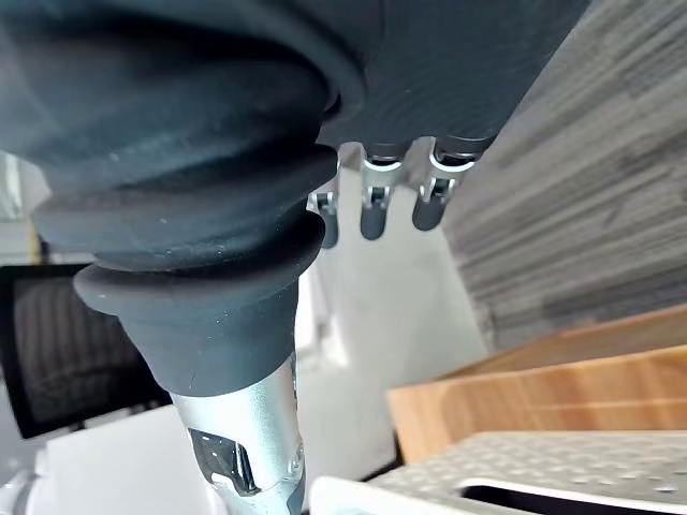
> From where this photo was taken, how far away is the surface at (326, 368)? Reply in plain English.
Roughly 472mm.
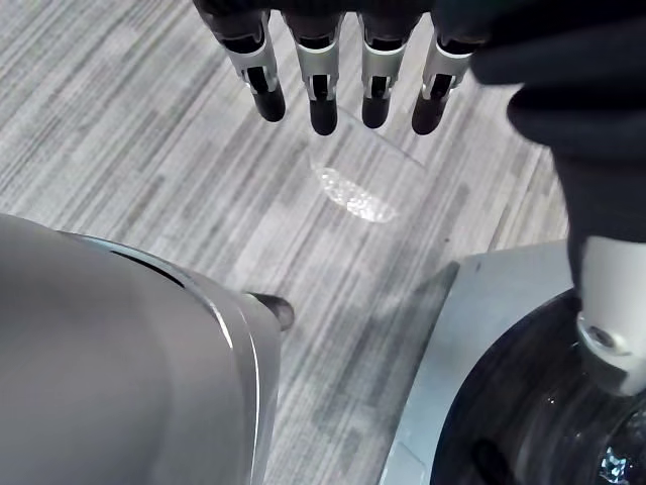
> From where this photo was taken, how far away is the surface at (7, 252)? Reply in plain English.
Roughly 95mm.
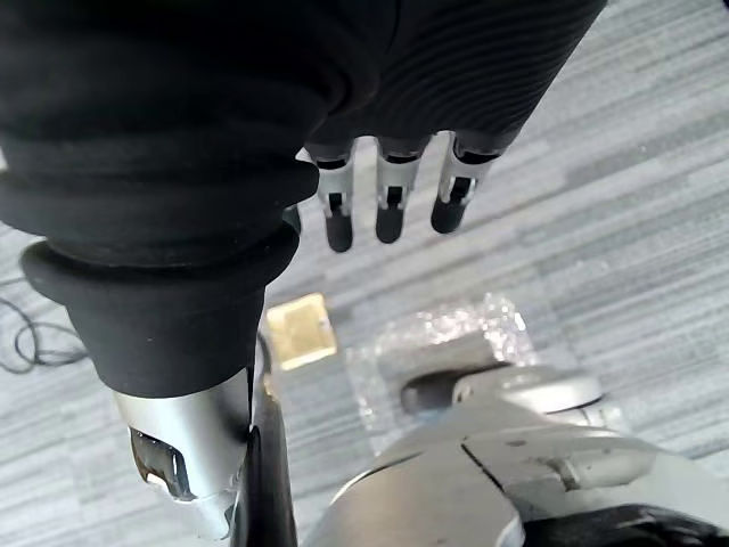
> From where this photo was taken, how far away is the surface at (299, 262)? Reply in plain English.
Roughly 627mm.
